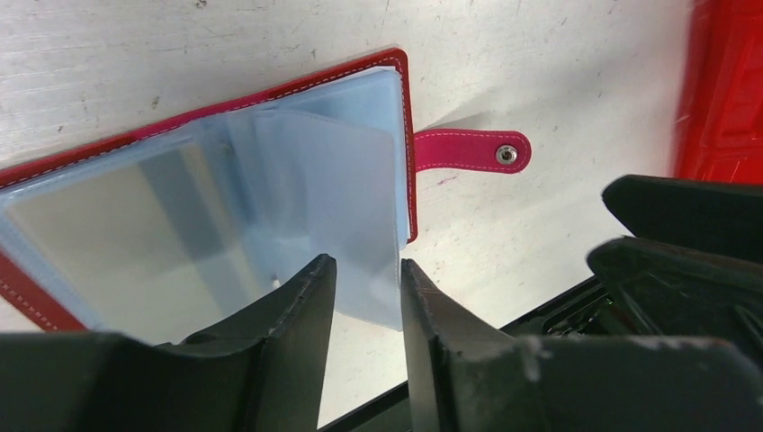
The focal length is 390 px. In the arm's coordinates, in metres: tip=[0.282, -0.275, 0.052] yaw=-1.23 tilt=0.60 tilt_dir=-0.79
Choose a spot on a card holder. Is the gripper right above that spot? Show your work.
Card holder: at (407, 135)
Spot straight below the gripper: (346, 241)
Error right in the picture: about 0.043 m
Error up in the picture: about 0.029 m
Picture right, in the arm's axes = (cos(yaw), sin(yaw)) = (cos(-1.23), sin(-1.23)) = (0.334, -0.942)
Picture up, in the arm's axes = (-sin(yaw), cos(yaw)) = (0.942, 0.334)
Move = error right * picture right + error up * picture up = 0.043 * (0.334, -0.942) + 0.029 * (0.942, 0.334) = (0.042, -0.031) m
New position = tip + move = (0.282, -0.275) + (0.042, -0.031) = (0.324, -0.306) m
Length of the move = sqrt(0.042^2 + (-0.031)^2) = 0.052 m
Lined up (within 0.02 m)? 0.052 >= 0.02, so no
